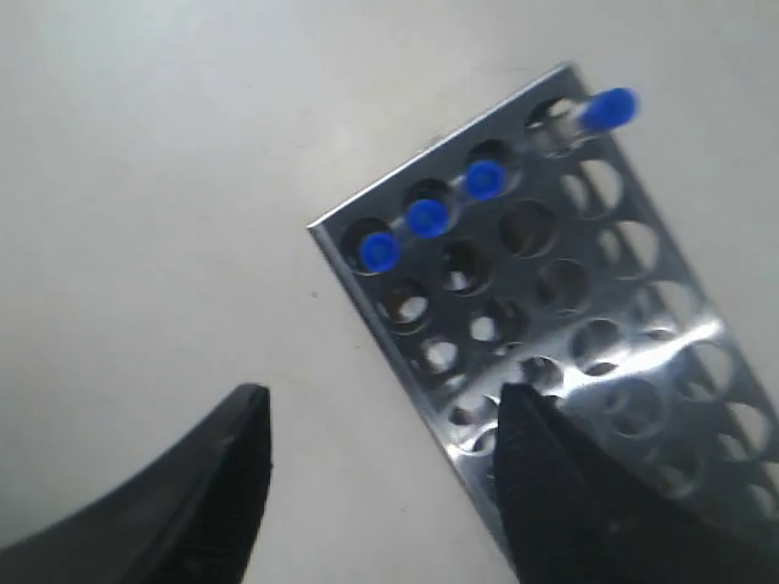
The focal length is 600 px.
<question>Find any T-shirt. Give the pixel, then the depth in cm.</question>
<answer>I don't see any T-shirt in this image.</answer>
<question>What's the blue-capped tube at (426, 218)'s width? Answer in a sentence.</question>
<answer>To fit around the blue-capped tube at (426, 218), the fingers should spread 1.4cm.</answer>
